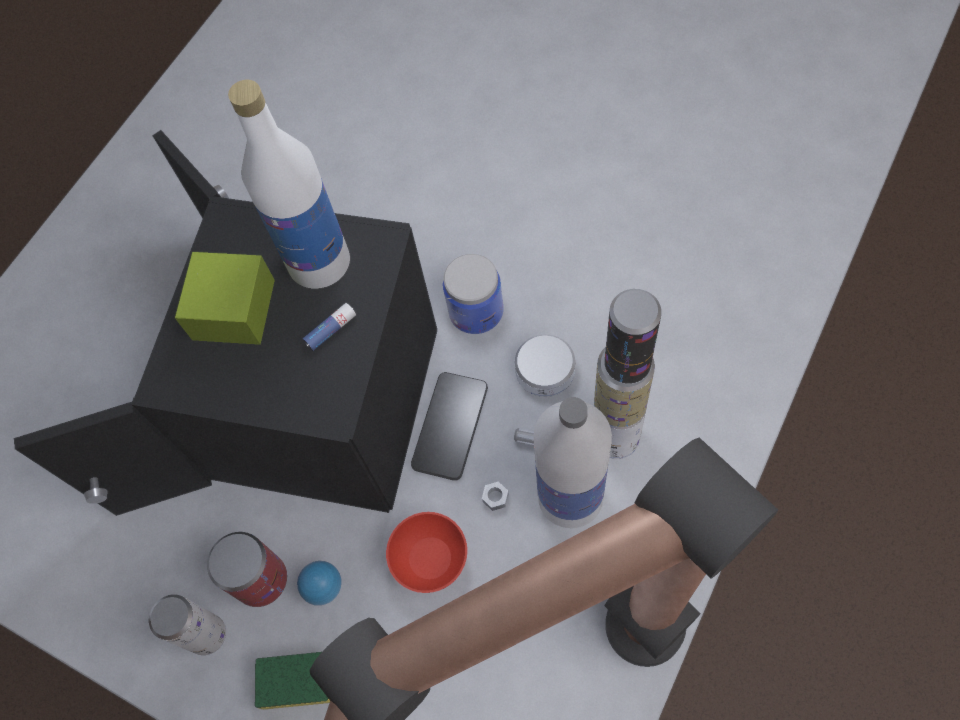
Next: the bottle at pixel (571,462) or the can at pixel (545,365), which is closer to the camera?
The bottle.

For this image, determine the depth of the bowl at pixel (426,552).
1.27 metres.

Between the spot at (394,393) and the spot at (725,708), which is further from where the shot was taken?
The spot at (725,708).

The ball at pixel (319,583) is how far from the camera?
1.22 metres.

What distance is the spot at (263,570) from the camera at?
1.18 metres.

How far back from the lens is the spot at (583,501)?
1.17 metres.

